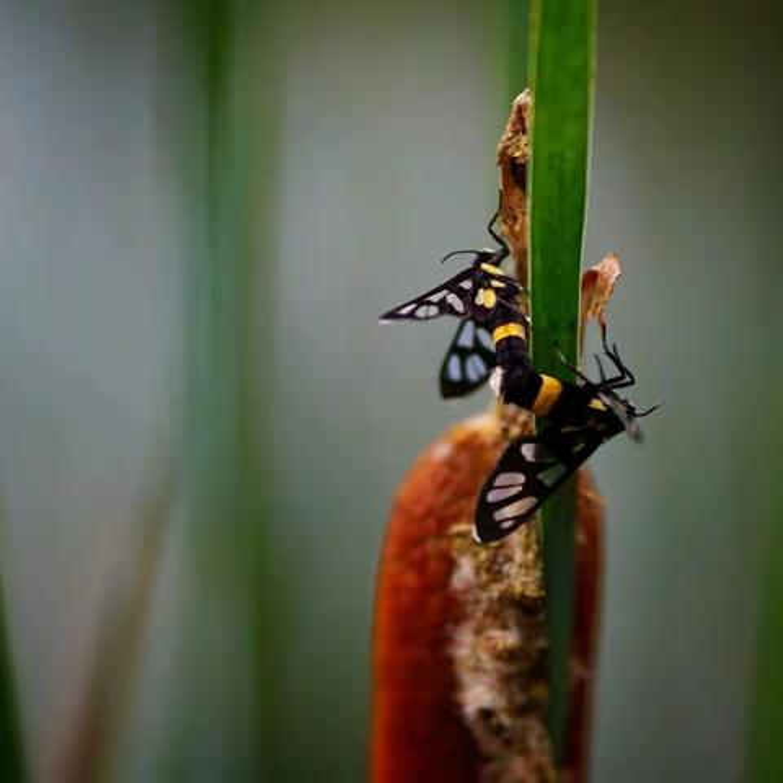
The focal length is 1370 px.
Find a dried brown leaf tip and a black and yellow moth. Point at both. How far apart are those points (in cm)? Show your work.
Dried brown leaf tip: at (516, 178), depth ≈ 13.2 cm
Black and yellow moth: at (553, 442), depth ≈ 13.2 cm
Difference in the image plane ≈ 2.6 cm
Depth difference = 13.2 - 13.2 = 0.0 cm
Distance = √(difference in the image plane² + depth difference²) = √(2.6² + 0.0²) = 2.6 cm
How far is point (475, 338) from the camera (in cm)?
15.8
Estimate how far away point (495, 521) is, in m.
0.13
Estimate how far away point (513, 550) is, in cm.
13.7
